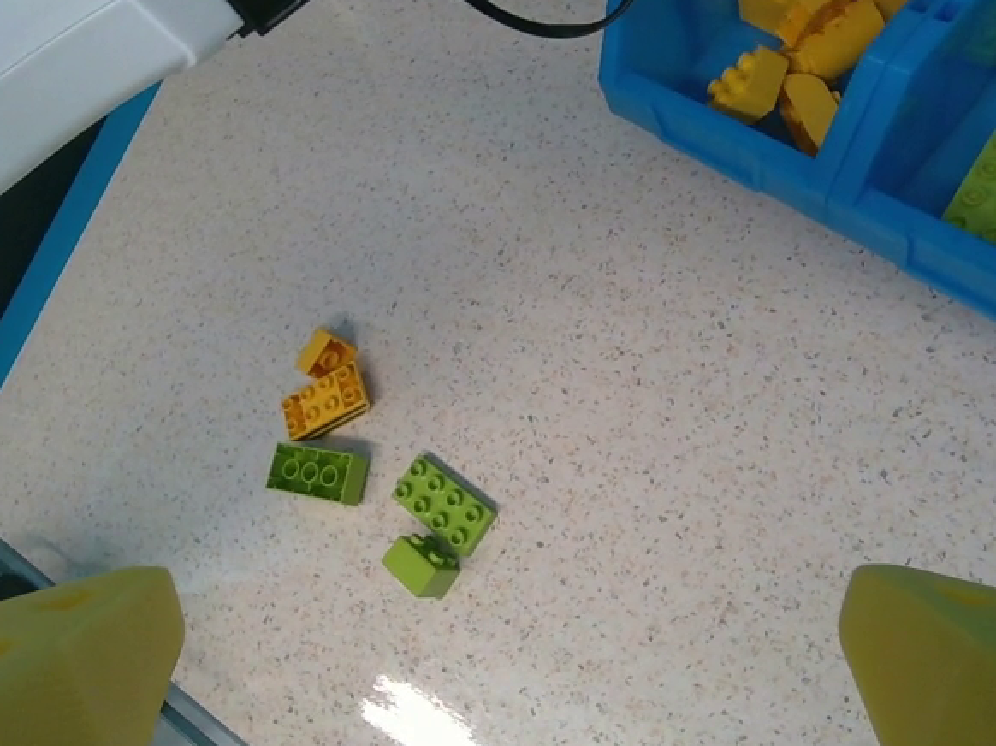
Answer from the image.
Teleop check — nudging the hand 30 centimeters forward, would it still be short of the green lego at pixel (418, 562)?
no
The green lego at pixel (418, 562): left or right of the hand?
The green lego at pixel (418, 562) lies to the gripper's left.
What lateral offset separates the orange lego at pixel (327, 404) from the gripper's fingertips?
For the fingers to line up with the orange lego at pixel (327, 404), the hand should shift 11.7 centimeters to the left.
if the hand moves 53 centimeters straight ahead, does it still fall short of the orange lego at pixel (327, 404)
no
Advance the TCP 59 centimeters along its approach direction: would it remain short of the green brick at pixel (437, 498)?
no
Does the green brick at pixel (437, 498) lie on the left-hand or right-hand side of the gripper?
Relative to the end effector, the green brick at pixel (437, 498) falls on the left.
